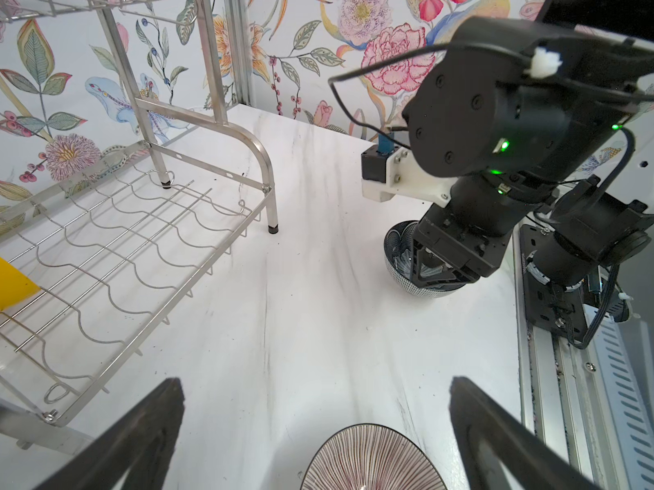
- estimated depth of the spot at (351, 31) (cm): 61
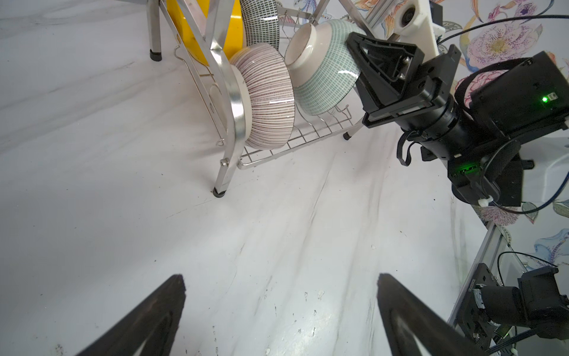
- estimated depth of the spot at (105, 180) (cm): 22
